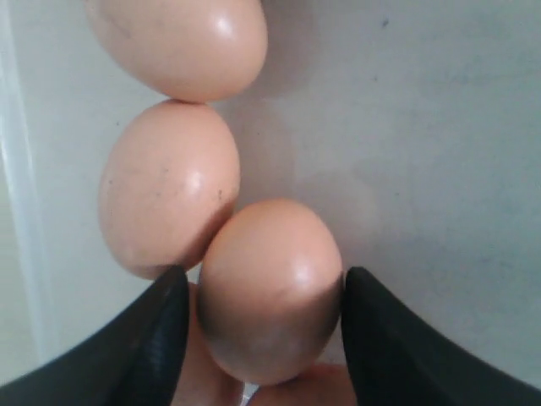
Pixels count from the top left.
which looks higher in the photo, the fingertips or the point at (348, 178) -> the point at (348, 178)
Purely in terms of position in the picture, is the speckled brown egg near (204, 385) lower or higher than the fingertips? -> lower
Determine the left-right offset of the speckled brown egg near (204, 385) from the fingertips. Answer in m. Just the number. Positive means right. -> -0.018
